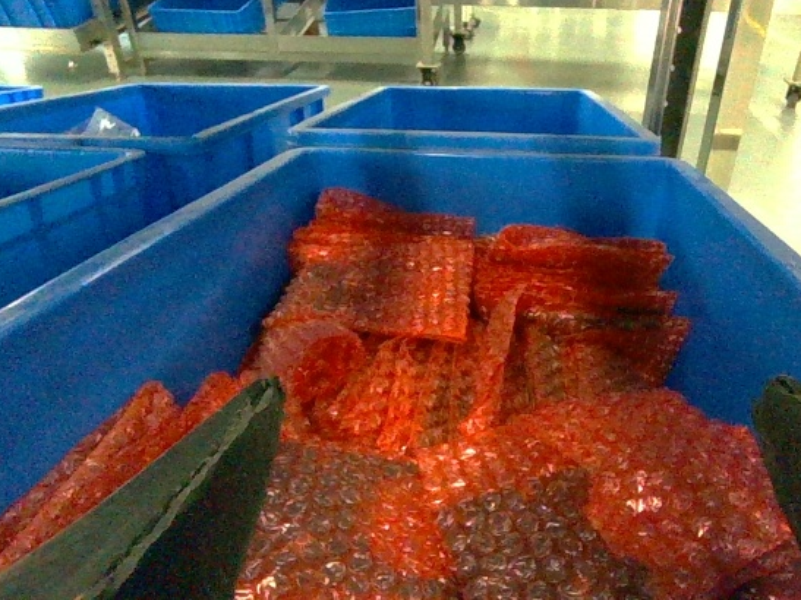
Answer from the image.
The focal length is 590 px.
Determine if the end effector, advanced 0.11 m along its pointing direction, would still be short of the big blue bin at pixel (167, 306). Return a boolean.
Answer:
true
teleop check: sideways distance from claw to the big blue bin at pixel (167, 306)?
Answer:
That's 0.174 m to the left.
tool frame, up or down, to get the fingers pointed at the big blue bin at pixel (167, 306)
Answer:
Go down.
